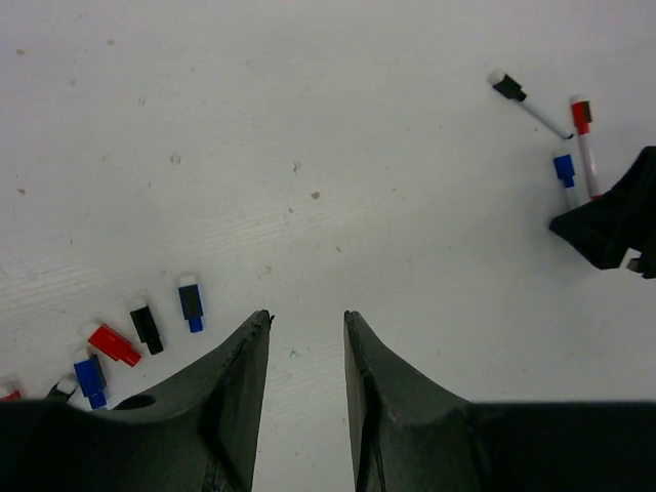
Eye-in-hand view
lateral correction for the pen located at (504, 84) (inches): right 6.8
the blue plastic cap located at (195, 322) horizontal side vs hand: left
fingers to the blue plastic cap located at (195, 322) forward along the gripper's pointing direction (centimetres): 6.8
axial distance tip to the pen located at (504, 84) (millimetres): 288
